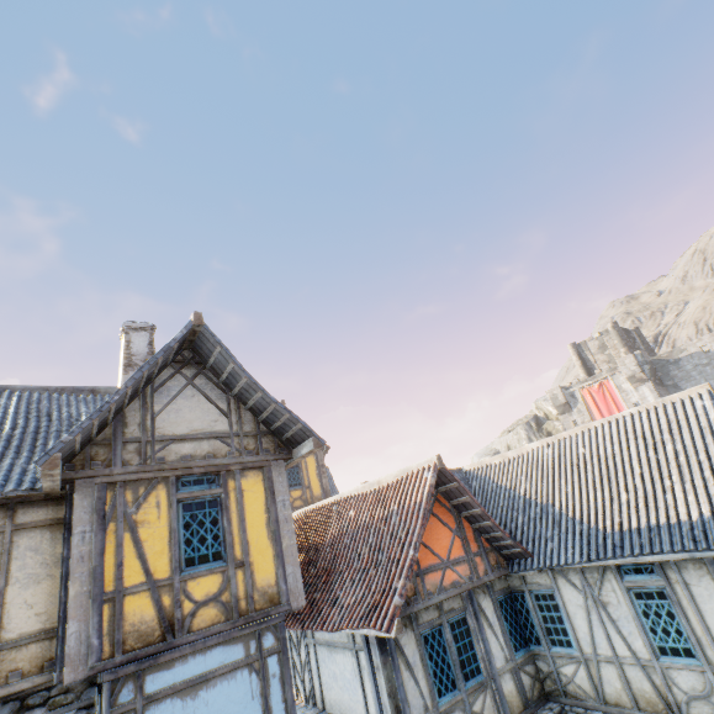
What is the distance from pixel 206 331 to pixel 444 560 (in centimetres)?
762

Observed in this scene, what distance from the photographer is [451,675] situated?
28.6 ft

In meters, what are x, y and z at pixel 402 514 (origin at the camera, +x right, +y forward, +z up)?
(1.07, 9.46, -3.82)

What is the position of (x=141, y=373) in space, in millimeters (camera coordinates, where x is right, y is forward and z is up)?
(-4008, 7172, -314)

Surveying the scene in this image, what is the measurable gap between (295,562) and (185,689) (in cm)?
269

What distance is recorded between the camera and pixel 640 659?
27.3 ft

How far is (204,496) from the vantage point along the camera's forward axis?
7.86m

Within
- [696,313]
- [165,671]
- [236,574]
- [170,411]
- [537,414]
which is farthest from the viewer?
[696,313]

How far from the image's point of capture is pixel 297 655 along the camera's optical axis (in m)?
10.6

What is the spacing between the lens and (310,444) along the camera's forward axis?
860 cm

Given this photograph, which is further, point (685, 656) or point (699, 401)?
point (699, 401)

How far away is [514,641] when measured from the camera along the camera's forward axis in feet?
32.9

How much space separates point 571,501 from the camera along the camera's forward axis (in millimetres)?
10237

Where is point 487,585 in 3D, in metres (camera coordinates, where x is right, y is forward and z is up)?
(3.40, 10.37, -6.01)

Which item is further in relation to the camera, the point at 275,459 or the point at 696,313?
the point at 696,313

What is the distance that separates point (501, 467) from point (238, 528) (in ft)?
29.4

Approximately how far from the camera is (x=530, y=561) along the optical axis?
9.96 metres

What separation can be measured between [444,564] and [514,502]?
144 inches

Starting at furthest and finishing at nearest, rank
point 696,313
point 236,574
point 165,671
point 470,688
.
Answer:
1. point 696,313
2. point 470,688
3. point 236,574
4. point 165,671

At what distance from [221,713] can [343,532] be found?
5.33 metres

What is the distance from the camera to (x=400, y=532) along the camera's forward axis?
905 cm

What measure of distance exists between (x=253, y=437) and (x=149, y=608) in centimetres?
363

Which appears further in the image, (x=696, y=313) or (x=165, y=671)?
(x=696, y=313)
